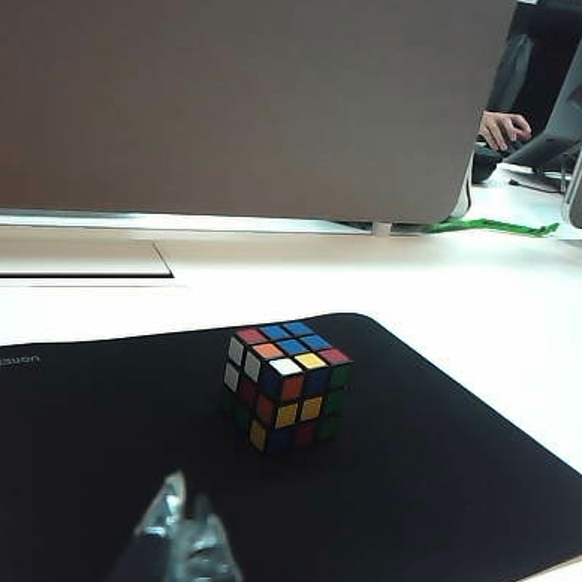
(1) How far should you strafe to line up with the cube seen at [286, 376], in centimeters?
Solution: right: 3.0
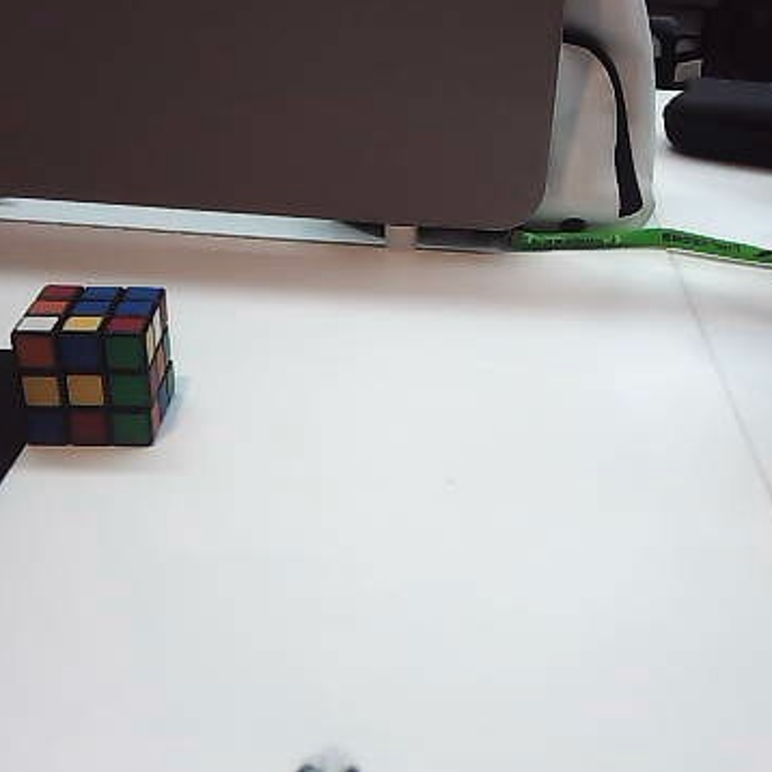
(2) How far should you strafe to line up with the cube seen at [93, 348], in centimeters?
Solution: left: 14.1
